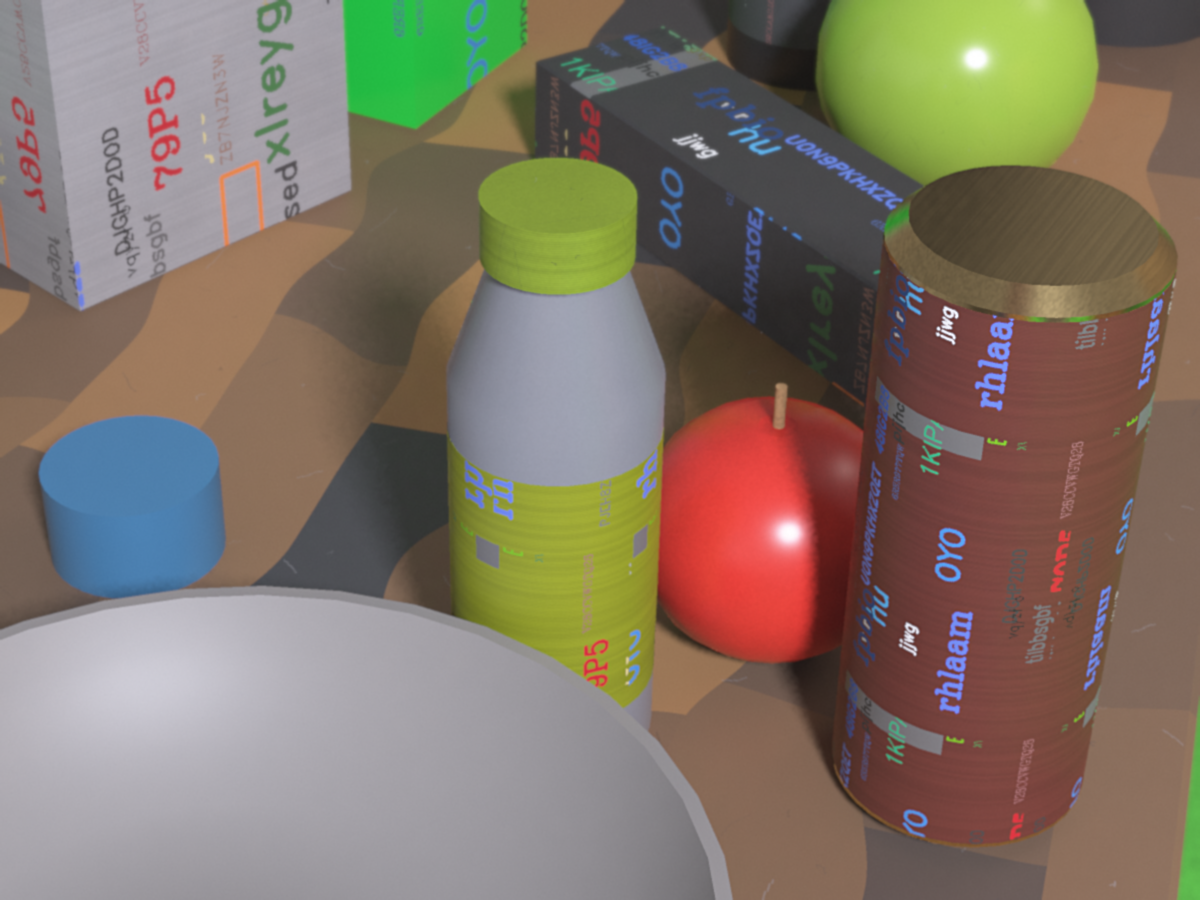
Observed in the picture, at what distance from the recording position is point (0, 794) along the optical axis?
1.509 ft

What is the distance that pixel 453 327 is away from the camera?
2.112ft

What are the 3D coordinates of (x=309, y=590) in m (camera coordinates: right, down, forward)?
(-0.060, 0.029, 0.479)

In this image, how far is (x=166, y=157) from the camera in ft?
2.120

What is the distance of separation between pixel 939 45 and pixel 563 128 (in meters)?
0.116

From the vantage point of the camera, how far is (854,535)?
46.2 cm

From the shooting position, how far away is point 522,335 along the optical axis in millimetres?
439

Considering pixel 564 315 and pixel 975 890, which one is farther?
pixel 975 890

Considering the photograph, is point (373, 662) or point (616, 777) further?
point (373, 662)

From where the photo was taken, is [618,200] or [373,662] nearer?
[618,200]

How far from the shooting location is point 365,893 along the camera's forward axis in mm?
459

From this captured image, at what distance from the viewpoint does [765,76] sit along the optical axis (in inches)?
30.40

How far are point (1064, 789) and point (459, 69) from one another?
36.8 cm

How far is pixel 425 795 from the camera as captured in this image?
1.533ft

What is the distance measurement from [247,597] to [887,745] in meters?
0.134

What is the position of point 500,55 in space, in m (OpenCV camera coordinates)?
(-0.033, -0.132, 0.779)

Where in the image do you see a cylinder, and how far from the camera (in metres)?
[133,506], 0.532 metres

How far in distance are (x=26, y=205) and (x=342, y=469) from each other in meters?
0.130
